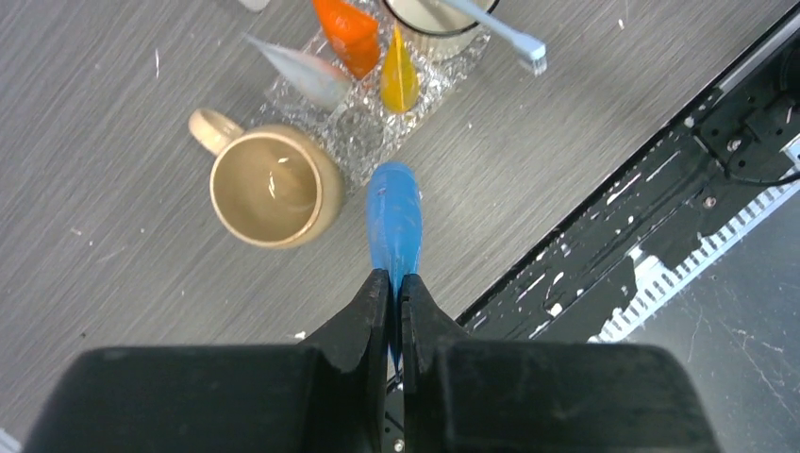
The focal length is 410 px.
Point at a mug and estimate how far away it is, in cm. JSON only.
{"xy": [275, 176], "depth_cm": 38.0}
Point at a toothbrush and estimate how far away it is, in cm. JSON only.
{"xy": [531, 52], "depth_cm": 22.3}
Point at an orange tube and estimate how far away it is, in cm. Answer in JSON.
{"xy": [348, 24], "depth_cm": 23.7}
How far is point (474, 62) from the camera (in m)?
0.37
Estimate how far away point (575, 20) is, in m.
0.36
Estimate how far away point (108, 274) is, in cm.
41.3
